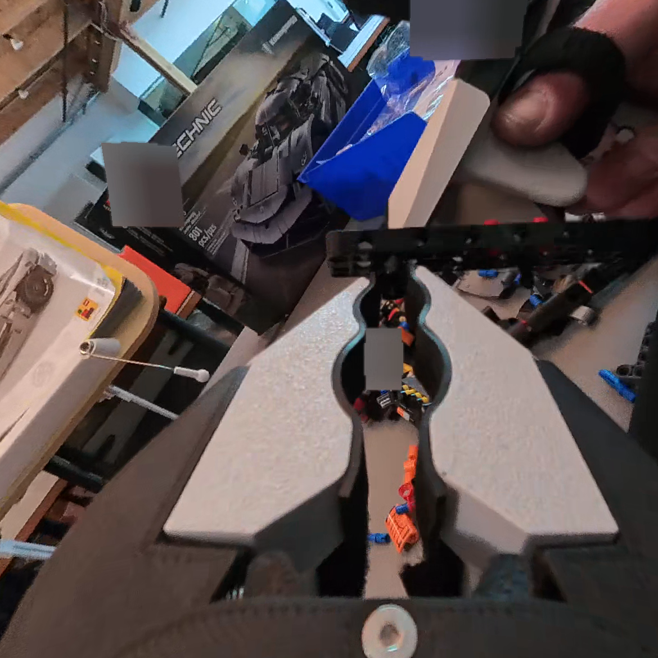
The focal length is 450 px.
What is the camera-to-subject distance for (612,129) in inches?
6.41

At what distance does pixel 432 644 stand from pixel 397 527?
0.217 metres

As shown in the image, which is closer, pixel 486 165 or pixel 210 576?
pixel 210 576

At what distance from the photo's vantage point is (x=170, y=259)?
0.618 metres

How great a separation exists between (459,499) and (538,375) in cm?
3.4

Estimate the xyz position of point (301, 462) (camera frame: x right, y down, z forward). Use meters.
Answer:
(-0.003, 0.022, 0.075)

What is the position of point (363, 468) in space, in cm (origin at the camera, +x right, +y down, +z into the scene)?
(2.6, 9.2, 30.0)

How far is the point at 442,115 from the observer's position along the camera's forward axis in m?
0.141

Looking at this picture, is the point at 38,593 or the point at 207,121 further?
the point at 207,121

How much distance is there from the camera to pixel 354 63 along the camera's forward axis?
89.15 inches

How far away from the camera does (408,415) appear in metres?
0.277

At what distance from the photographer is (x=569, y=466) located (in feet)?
0.222

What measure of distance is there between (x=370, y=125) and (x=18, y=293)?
0.480m

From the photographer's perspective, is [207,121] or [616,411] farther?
[207,121]

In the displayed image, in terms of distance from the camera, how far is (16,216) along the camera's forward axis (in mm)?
462

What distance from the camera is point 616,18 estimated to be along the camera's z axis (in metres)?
0.141

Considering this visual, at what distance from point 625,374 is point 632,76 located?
0.126 m
